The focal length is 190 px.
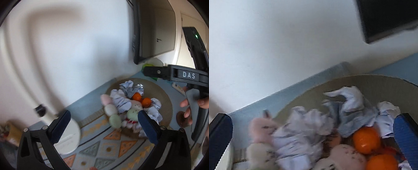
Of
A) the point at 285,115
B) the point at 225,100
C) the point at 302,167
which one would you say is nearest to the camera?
the point at 302,167

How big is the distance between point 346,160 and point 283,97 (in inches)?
7.65

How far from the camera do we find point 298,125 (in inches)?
10.97

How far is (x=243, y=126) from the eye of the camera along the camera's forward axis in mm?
416

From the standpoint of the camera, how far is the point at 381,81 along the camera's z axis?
0.295m

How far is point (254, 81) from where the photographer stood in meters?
0.353

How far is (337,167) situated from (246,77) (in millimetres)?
224

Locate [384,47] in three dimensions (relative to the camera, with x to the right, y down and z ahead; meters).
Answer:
(0.143, -0.072, 0.363)

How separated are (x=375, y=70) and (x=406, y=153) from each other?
332mm

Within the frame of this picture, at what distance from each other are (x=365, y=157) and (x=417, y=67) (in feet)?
0.776

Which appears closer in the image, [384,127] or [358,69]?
[384,127]

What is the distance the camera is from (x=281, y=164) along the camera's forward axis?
0.791 feet

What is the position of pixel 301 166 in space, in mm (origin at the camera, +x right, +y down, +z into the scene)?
(-15, 106, 235)

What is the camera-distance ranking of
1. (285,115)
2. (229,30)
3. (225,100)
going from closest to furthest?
(229,30) → (285,115) → (225,100)

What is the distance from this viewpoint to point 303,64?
13.62 inches

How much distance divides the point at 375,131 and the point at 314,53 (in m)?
0.167

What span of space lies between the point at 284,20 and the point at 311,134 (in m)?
0.173

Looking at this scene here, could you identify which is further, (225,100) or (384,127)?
(225,100)

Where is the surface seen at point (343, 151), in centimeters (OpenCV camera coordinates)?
(4.2, 9.4, 25.7)

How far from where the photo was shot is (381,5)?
184 millimetres

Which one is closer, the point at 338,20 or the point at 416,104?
the point at 416,104

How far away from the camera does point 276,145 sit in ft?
0.842

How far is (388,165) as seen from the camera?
0.738 feet
